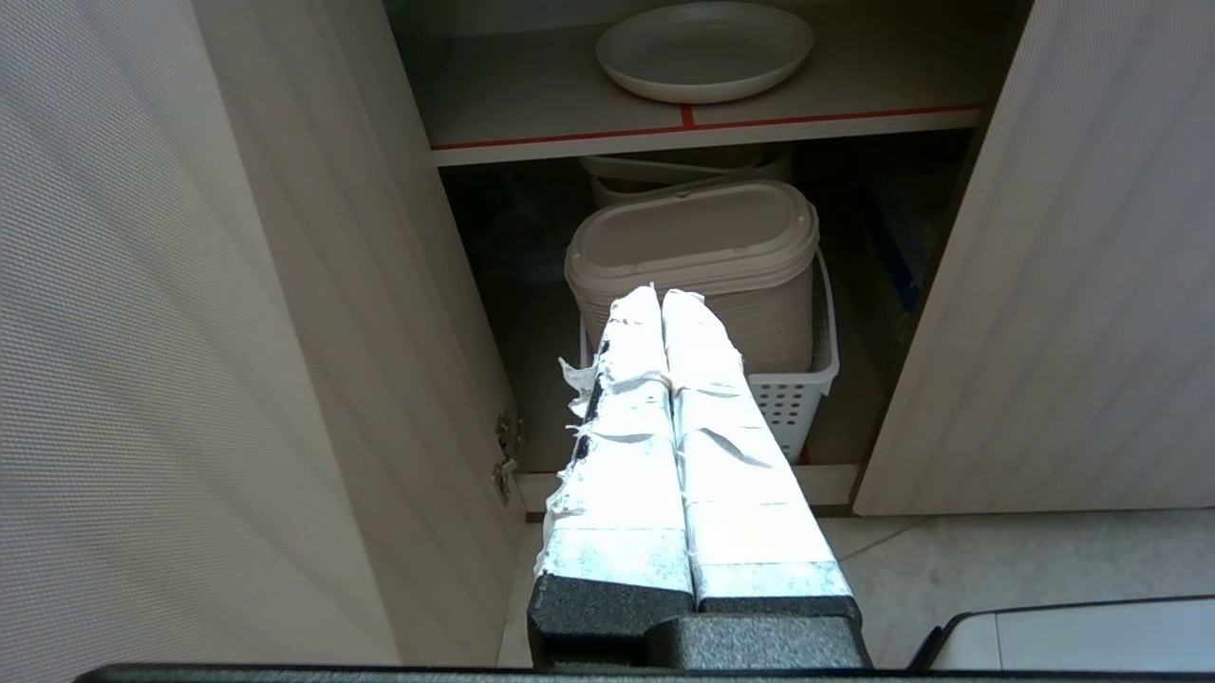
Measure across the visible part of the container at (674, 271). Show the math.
Real span ≈ 23.2 cm
Opposite edges: (566, 266), (812, 279)
Apparent span = √((812 − 566)² + (279 − 266)²) = 246 px
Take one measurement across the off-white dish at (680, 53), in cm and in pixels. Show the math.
Real span ≈ 19.9 cm
Opposite edges: (596, 53), (808, 53)
Apparent span = 808 − 596 = 212 px
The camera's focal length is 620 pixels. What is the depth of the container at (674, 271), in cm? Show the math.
Depth = focal length × real span ÷ apparent span = 620 × 23.2 ÷ 246 = 58.5 cm
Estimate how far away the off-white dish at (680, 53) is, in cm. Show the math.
Depth = focal length × real span ÷ apparent span = 620 × 19.9 ÷ 212 = 58.2 cm
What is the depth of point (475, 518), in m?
0.603
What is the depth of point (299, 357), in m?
0.339
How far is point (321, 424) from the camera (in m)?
0.357
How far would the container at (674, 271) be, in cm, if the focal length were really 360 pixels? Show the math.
Depth = focal length × real span ÷ apparent span = 360 × 23.2 ÷ 246 = 34.0 cm
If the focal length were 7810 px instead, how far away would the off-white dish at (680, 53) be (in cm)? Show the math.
Depth = focal length × real span ÷ apparent span = 7810 × 19.9 ÷ 212 = 733.1 cm
